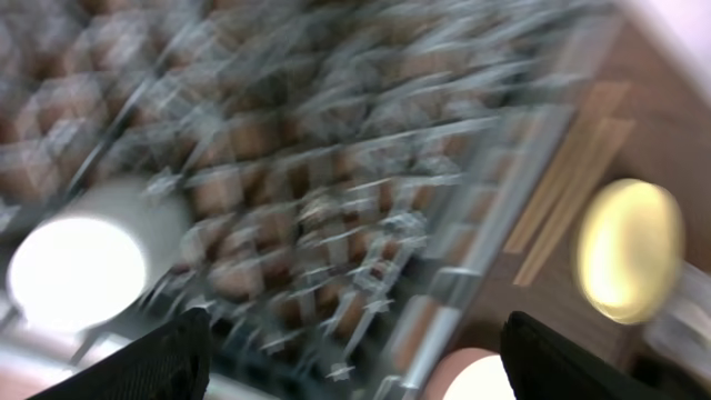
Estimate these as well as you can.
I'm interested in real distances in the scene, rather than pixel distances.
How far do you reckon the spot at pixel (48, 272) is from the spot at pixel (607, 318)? 23.6 inches
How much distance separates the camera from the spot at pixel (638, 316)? 19.3 inches
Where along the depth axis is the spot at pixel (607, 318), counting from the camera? 19.3 inches
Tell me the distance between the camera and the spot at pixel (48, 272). 7.1 inches
